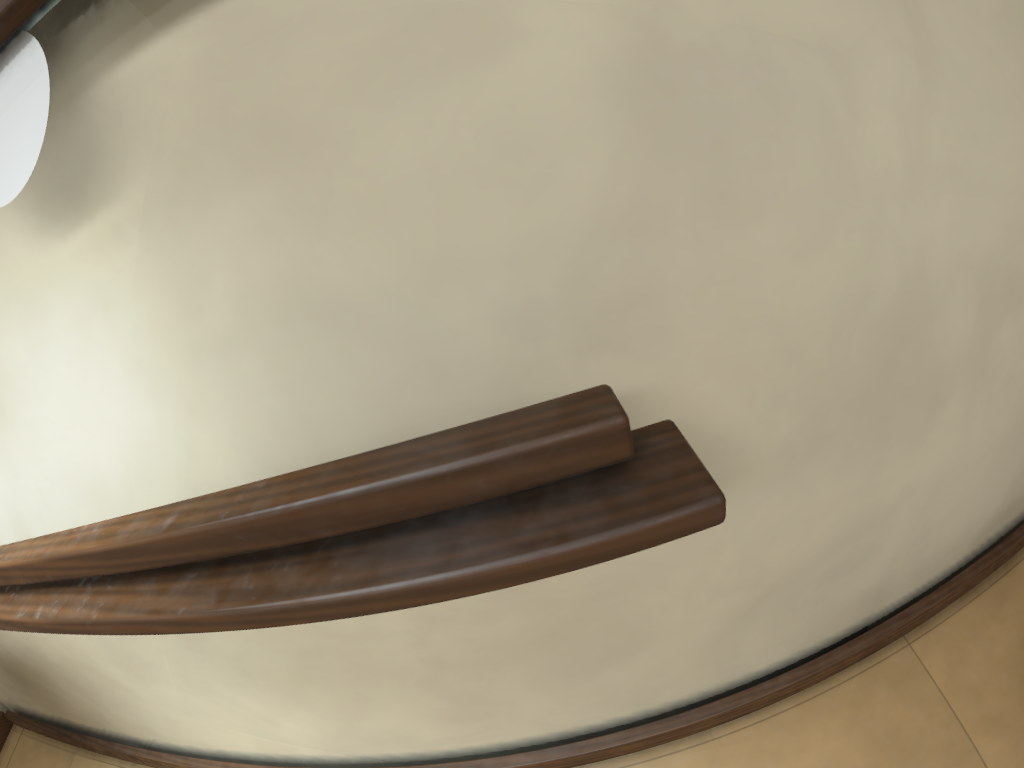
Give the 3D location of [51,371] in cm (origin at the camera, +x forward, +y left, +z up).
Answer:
(47.9, 65.8, 1.8)

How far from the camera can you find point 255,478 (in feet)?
1.897

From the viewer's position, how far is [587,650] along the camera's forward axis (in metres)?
0.798

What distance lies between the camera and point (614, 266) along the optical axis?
49.9cm

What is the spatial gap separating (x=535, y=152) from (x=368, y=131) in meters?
0.165

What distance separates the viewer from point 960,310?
55.9cm

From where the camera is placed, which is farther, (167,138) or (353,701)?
(353,701)

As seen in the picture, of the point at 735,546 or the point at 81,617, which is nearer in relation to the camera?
the point at 81,617

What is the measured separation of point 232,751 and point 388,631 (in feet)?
3.202

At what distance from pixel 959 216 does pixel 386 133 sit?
803mm

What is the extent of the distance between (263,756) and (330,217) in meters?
1.484

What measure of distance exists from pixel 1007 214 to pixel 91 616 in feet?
4.941

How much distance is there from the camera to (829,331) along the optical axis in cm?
55.5

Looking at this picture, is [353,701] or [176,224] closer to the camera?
[176,224]

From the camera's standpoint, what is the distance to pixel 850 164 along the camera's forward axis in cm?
45.8

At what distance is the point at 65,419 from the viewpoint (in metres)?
0.513

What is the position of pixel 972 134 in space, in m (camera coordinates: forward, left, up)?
(0.432, -0.695, 0.376)

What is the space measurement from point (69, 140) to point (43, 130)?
116mm

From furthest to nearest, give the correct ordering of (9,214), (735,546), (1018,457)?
(1018,457) → (735,546) → (9,214)

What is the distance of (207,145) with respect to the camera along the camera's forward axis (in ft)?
1.310

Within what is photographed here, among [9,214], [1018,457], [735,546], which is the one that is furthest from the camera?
[1018,457]

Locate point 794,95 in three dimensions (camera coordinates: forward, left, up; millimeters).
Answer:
(421, -319, 326)

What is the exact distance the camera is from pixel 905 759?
0.626m
